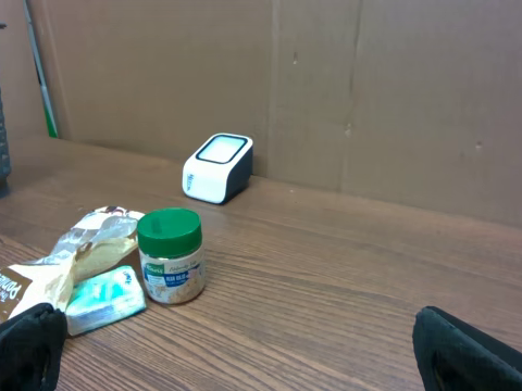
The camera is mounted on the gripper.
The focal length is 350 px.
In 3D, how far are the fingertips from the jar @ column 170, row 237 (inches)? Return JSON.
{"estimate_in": 10.1}
